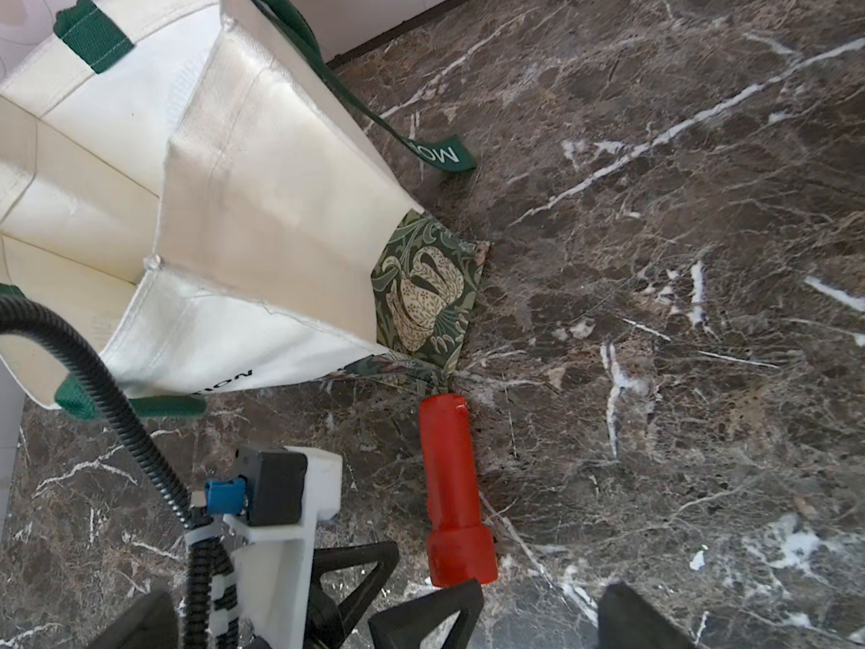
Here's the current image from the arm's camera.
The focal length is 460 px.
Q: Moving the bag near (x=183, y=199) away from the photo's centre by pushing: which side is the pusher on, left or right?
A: right
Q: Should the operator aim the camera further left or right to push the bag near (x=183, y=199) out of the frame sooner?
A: right
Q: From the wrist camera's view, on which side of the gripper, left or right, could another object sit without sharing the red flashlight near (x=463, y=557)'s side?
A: left
